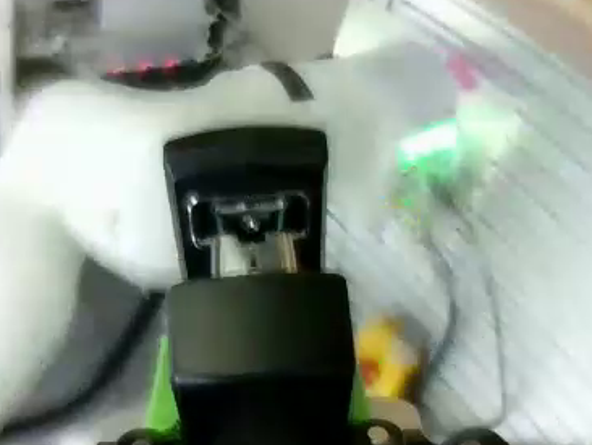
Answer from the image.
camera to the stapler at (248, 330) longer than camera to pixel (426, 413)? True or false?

False

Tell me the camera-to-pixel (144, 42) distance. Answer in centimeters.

The depth is 198.7 centimeters.

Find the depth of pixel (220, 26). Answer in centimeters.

Somewhere near 209.0 centimeters.

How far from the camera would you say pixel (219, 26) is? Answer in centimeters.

The camera is 209.2 centimeters from pixel (219, 26).

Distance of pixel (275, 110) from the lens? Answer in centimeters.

The camera is 46.1 centimeters from pixel (275, 110).

